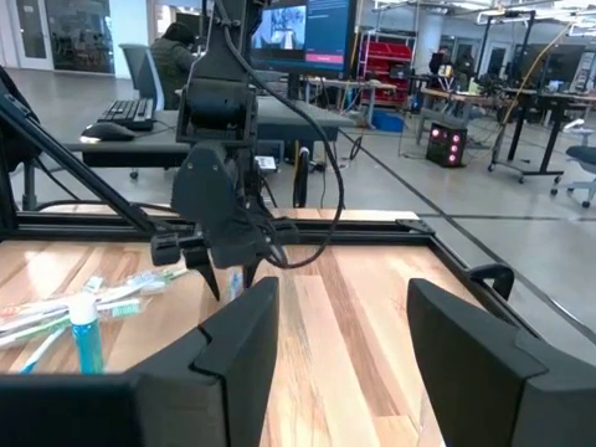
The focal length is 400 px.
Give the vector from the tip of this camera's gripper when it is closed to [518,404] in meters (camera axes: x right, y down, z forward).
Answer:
(0.020, 0.007, -0.051)

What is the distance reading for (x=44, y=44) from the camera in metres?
4.965

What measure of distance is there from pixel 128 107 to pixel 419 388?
122.5 cm

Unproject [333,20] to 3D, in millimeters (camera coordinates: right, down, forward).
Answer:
(83, -473, 936)

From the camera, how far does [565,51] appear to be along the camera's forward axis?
164.85 inches

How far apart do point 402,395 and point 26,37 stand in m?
6.140

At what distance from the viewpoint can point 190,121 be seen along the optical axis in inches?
17.30

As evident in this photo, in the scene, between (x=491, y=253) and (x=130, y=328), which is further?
(x=491, y=253)

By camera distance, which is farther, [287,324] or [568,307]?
[568,307]

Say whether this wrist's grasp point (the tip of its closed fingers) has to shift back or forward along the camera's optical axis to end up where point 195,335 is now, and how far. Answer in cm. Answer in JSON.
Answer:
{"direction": "back", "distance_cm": 3.7}

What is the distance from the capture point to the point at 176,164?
3.517 feet

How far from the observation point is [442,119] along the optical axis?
16.744ft

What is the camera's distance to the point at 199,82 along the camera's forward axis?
432 millimetres

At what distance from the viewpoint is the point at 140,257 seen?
0.634 meters

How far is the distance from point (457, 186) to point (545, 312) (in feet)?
7.396

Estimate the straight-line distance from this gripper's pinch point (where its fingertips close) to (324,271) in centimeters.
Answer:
54.0

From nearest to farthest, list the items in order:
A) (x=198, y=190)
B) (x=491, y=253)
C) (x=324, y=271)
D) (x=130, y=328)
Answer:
(x=198, y=190), (x=130, y=328), (x=324, y=271), (x=491, y=253)

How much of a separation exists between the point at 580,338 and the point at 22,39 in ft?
20.561

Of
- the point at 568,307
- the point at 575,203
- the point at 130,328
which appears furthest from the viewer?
the point at 575,203

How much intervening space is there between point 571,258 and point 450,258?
277.8cm

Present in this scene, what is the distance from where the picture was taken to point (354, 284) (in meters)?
0.612

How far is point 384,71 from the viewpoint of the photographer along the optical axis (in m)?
5.450

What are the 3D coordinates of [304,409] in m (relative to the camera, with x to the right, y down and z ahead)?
(0.007, 0.181, 0.390)

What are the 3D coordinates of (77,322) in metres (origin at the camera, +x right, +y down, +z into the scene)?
(-0.201, 0.090, 0.369)

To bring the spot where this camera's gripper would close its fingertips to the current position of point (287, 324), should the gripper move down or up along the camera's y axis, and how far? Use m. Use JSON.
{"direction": "down", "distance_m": 0.109}

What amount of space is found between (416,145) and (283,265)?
554.5cm
